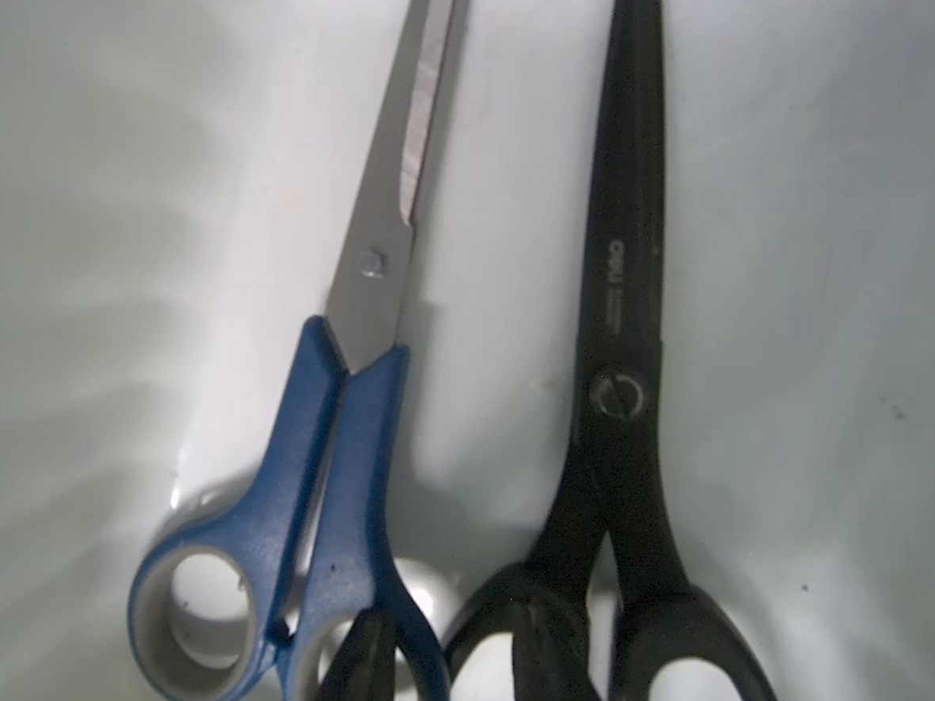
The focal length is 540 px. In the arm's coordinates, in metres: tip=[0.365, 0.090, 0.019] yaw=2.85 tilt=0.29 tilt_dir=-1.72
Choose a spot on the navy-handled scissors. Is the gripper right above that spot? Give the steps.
Navy-handled scissors: pixel (344, 385)
Where the gripper would land: (445, 628)
Offset right in the picture ≈ -0.020 m
Offset up in the picture ≈ 0.039 m
Picture right, in the arm's axes = (cos(yaw), sin(yaw)) = (cos(2.85), sin(2.85)) = (-0.958, 0.287)
Picture up, in the arm's axes = (-sin(yaw), cos(yaw)) = (-0.287, -0.958)
Move = offset right × picture right + offset up × picture up = -0.020 × (-0.958, 0.287) + 0.039 × (-0.287, -0.958) = (0.008, -0.043) m
Goal = tip + move = (0.365, 0.090) + (0.008, -0.043) = (0.373, 0.047) m
Distance to move = √(0.008² + (-0.043)²) = 0.044 m
Lined up (within 0.02 m)? 0.044 ≥ 0.02, so no
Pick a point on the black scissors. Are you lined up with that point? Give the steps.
Black scissors: pixel (672, 624)
Where the gripper would land: (445, 628)
Offset right in the picture ≈ 0.041 m
Offset up in the picture ≈ -0.001 m
Picture right, in the arm's axes = (cos(yaw), sin(yaw)) = (cos(2.85), sin(2.85)) = (-0.958, 0.287)
Picture up, in the arm's axes = (-sin(yaw), cos(yaw)) = (-0.287, -0.958)
Move = offset right × picture right + offset up × picture up = 0.041 × (-0.958, 0.287) + (-0.001) × (-0.287, -0.958) = (-0.039, 0.013) m
Goal = tip + move = (0.365, 0.090) + (-0.039, 0.013) = (0.326, 0.103) m
Distance to move = √((-0.039)² + 0.013²) = 0.041 m
Lined up (within 0.02 m)? 0.041 ≥ 0.02, so no
